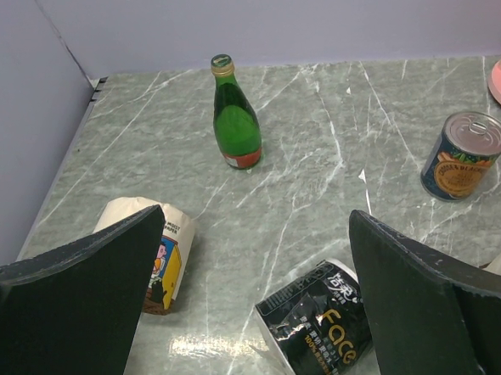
Which side of the green bottle at column 236, row 124 needs a block so the black-wrapped roll can't slide sideways into it, left or right, from the camera's view?
1: left
2: right
2: right
Would an on-camera flash light the black-wrapped roll less strongly than the green bottle at column 236, row 124?
1: yes
2: no
2: no
From the camera's view, which side of the green bottle at column 236, row 124 faces away from the black-wrapped roll, right or left, so a sideways reach there won't hit the black-wrapped roll?
1: right
2: left
2: left
Would the green bottle at column 236, row 124 need a longer hook than the black-wrapped roll to pull it in to the camera?
1: no
2: yes
2: yes
If this picture were rotated 90 degrees clockwise, which of the black-wrapped roll or the green bottle at column 236, row 124 would be further left?
1: the green bottle
2: the black-wrapped roll
2: the black-wrapped roll
